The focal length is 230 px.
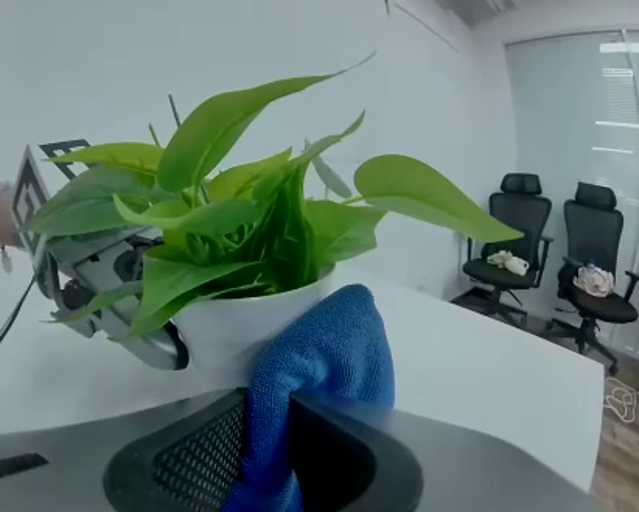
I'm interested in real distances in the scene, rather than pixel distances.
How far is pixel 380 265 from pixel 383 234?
16.5 centimetres

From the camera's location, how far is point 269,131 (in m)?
0.791

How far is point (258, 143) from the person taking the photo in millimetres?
776

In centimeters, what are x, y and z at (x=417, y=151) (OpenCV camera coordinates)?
(56.6, -59.0, 128.3)

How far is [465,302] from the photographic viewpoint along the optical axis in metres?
1.922

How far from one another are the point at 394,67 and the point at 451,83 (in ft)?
2.177

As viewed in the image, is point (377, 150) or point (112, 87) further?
point (377, 150)

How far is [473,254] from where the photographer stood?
6.014ft

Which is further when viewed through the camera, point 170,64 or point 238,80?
point 238,80

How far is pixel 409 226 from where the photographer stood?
135.1cm

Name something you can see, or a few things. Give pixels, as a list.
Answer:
- blue cloth (271,410)

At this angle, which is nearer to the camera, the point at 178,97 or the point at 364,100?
the point at 178,97

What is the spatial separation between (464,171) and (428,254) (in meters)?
0.716

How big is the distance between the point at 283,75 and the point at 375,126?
495 millimetres

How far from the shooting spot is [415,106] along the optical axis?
1.221 metres

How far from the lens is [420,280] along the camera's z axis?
1541 millimetres

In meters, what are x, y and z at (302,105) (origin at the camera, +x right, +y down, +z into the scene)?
(-0.049, -0.589, 0.843)

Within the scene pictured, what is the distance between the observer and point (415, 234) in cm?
140.4
